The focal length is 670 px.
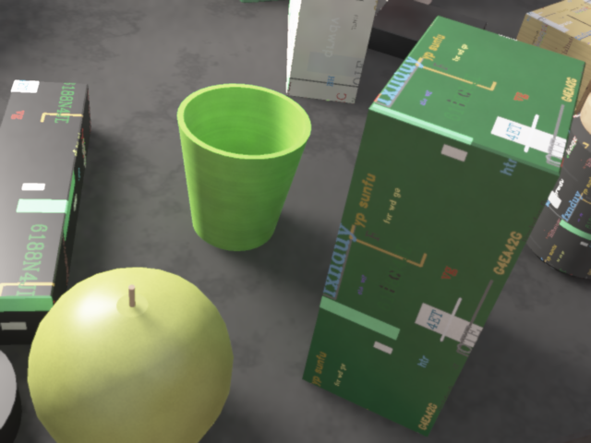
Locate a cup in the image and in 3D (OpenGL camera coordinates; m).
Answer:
[238,183], at (-0.030, 0.020, -0.348)

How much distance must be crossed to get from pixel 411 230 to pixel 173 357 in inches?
3.96

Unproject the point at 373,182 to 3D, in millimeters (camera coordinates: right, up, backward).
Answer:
(29, 14, -244)

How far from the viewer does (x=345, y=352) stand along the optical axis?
12.01 inches

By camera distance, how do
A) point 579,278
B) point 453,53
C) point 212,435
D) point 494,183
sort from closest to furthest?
1. point 494,183
2. point 453,53
3. point 212,435
4. point 579,278

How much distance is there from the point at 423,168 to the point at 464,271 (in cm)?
4.6

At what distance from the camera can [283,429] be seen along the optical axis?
30.9cm

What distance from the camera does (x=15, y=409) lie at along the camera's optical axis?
0.928 ft

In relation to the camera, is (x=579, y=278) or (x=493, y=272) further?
(x=579, y=278)

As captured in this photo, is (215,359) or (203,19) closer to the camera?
(215,359)

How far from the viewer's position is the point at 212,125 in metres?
0.39

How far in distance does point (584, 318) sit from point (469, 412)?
109mm

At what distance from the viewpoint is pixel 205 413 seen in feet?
0.85

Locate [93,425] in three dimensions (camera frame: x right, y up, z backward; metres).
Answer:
(-0.073, -0.074, -0.241)

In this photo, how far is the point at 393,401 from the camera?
311 mm

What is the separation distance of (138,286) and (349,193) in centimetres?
9.0

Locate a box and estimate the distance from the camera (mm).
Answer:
(439, 215), 241 mm

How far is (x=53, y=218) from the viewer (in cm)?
34.2

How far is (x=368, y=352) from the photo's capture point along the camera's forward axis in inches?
11.75
